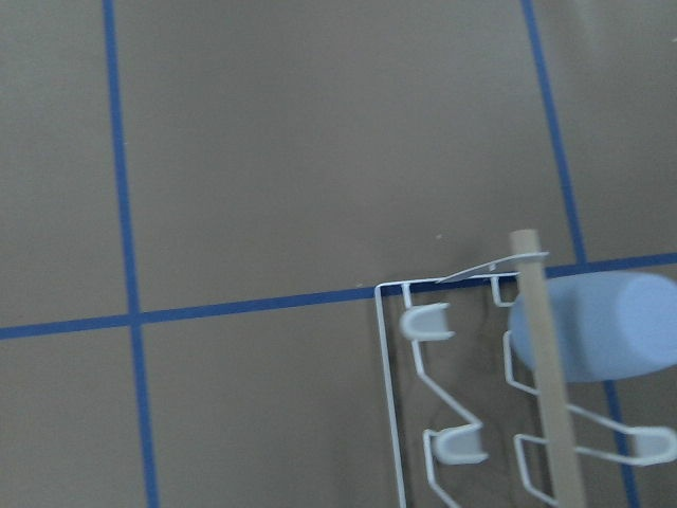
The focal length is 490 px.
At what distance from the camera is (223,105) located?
45.2 cm

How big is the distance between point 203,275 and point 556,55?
1.296ft

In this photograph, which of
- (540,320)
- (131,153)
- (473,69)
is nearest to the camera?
(540,320)

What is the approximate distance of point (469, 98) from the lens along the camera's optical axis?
1.527 ft

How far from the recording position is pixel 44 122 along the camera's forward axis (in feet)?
1.448

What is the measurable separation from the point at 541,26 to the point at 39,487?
613 millimetres

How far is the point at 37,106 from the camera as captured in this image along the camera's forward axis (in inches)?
17.45

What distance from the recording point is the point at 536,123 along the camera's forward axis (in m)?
0.466

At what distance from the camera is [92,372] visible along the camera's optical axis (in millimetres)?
415

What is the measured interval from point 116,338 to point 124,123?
7.58 inches

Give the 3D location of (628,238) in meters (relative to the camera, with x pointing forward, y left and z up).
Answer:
(0.454, -0.269, 0.016)

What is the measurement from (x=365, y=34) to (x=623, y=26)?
0.846 ft

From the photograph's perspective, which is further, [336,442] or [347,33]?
[347,33]

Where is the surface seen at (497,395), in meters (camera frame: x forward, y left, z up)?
(0.426, -0.138, -0.121)

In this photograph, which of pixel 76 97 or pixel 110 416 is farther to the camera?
pixel 76 97

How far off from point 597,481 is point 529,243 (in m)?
0.274

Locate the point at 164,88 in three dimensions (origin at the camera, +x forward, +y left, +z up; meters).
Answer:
(0.452, 0.160, 0.154)

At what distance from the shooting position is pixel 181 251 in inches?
17.01

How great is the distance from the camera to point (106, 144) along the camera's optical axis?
17.38 inches

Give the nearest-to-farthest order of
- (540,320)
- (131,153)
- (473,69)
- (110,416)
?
(540,320), (110,416), (131,153), (473,69)

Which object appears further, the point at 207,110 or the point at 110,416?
the point at 207,110

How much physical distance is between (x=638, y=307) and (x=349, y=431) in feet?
0.801

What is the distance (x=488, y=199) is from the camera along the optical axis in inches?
17.83
